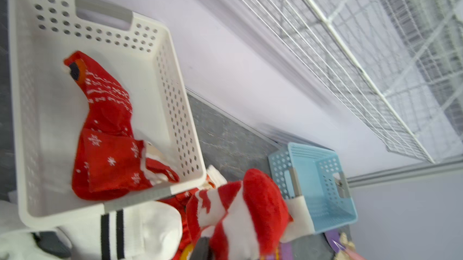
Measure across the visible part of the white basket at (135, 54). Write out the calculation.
True size ~ 29.5 cm
Edges: (101, 1), (113, 210)
Size in pixels = sqrt((113 - 101)**2 + (210 - 1)**2) = 209 px
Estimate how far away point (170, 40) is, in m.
0.343
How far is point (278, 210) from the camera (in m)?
0.077
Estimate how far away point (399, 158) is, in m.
0.628
